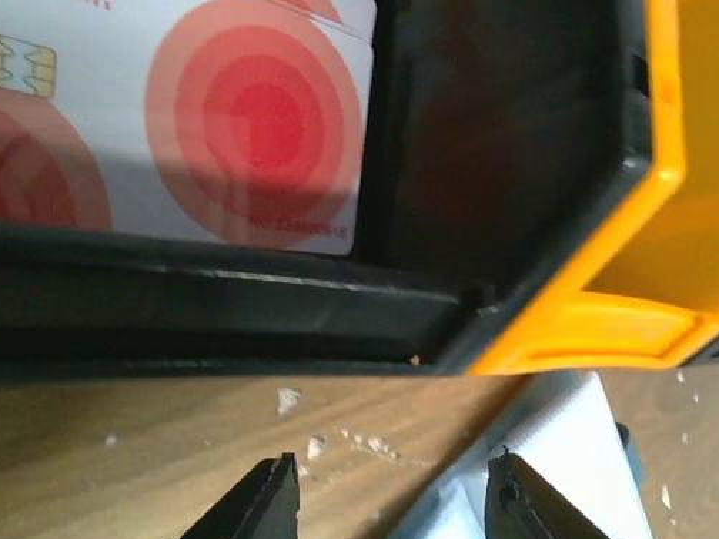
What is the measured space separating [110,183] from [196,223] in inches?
0.69

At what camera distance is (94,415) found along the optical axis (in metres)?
0.111

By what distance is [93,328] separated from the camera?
83 mm

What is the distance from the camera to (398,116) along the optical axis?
0.146 m

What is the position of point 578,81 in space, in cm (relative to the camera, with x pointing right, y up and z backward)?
(4.2, 3.6, -10.5)

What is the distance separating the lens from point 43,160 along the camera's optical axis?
0.333 feet

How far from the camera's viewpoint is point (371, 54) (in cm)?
14.8

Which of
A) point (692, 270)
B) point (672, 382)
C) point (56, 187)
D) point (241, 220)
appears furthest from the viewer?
point (672, 382)

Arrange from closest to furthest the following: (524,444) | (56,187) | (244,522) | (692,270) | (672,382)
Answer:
1. (244,522)
2. (56,187)
3. (524,444)
4. (692,270)
5. (672,382)

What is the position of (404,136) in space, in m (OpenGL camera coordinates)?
(0.012, 0.034, -0.143)

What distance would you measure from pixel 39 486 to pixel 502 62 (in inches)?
4.91

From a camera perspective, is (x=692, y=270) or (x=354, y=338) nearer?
(x=354, y=338)

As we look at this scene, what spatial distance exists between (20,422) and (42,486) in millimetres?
13

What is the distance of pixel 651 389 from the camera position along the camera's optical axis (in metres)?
0.259

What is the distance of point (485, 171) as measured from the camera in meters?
0.121

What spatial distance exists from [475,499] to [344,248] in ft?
0.283

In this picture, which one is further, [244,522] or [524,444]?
[524,444]

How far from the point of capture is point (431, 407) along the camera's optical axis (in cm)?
16.7

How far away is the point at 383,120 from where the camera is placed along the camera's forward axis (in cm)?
14.9

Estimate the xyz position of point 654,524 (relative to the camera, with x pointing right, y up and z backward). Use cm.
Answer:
(13.7, -11.9, -24.8)

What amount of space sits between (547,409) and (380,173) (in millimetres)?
96

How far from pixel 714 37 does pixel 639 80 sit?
13.1 centimetres
